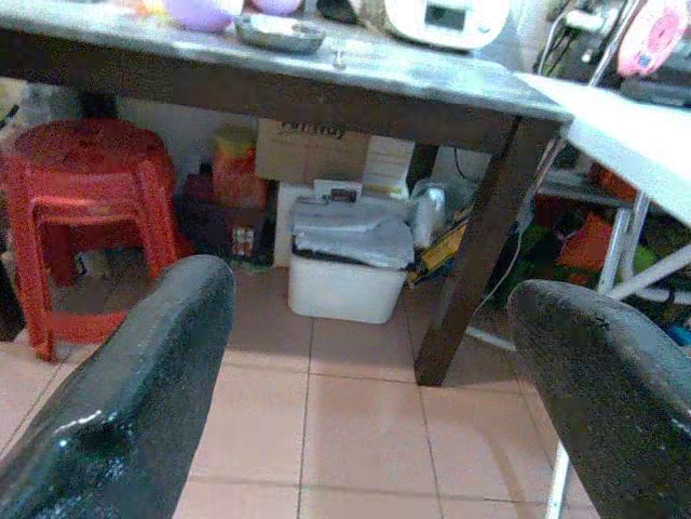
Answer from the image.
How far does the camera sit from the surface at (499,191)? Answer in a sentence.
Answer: The camera is separated from the surface at (499,191) by 77.9 cm.
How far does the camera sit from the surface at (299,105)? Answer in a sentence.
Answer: The camera is separated from the surface at (299,105) by 67.0 cm.
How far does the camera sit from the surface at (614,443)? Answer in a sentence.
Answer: The camera is separated from the surface at (614,443) by 6.9 cm.
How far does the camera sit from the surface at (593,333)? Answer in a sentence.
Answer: The camera is separated from the surface at (593,333) by 7.6 cm.
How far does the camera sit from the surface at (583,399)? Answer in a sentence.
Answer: The camera is separated from the surface at (583,399) by 7.7 cm.
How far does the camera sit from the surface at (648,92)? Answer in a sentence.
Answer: The camera is separated from the surface at (648,92) by 86.1 cm.
